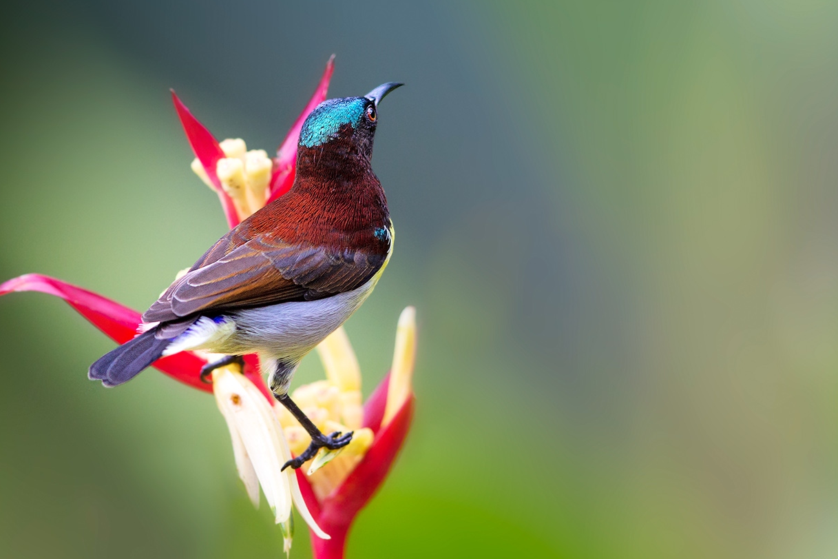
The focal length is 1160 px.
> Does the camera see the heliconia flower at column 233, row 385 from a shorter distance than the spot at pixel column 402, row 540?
yes
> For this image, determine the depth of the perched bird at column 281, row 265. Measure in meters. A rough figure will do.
0.22 m
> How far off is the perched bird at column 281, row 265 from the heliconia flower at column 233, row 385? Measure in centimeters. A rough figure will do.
3 cm
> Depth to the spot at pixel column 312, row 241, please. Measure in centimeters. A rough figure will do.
22 cm
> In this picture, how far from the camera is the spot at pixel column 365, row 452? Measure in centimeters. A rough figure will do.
25 cm
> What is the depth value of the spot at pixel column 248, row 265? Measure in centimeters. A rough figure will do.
22 cm
